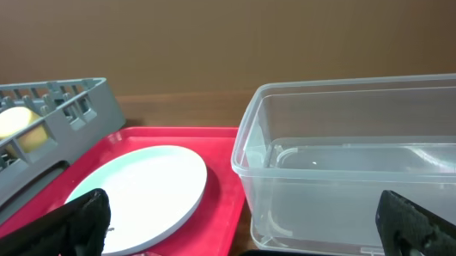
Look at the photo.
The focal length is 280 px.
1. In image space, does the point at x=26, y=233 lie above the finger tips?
No.
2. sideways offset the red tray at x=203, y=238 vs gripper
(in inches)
Approximately 1.7 in to the left.
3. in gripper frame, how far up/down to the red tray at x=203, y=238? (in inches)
It's 7.3 in down in the gripper's frame.
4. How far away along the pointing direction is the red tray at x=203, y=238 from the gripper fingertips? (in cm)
The red tray at x=203, y=238: 13.6 cm.
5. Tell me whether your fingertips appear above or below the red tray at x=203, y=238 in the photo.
The fingertips appear above the red tray at x=203, y=238 in the photo.
